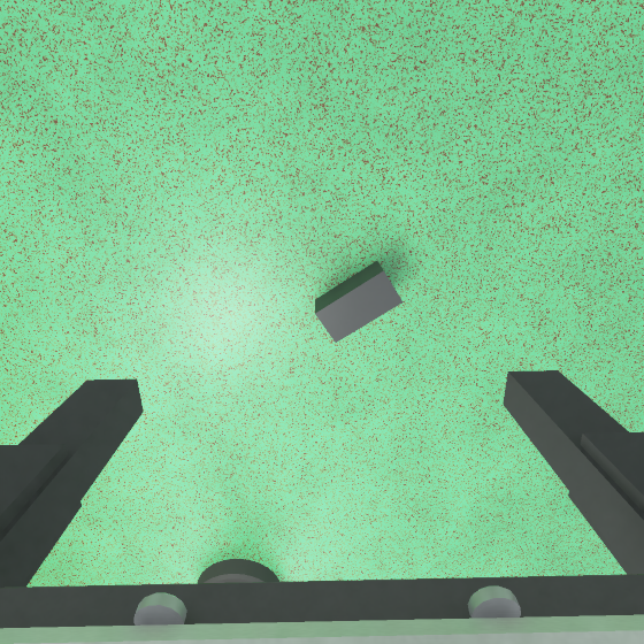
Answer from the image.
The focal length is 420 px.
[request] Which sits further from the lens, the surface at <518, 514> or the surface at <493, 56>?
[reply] surface at <518, 514>
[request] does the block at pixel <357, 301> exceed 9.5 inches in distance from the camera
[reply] Yes
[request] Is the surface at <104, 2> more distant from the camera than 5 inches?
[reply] Yes
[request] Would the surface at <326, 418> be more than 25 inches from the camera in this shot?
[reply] No
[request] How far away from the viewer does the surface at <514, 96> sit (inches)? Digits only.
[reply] 11.3
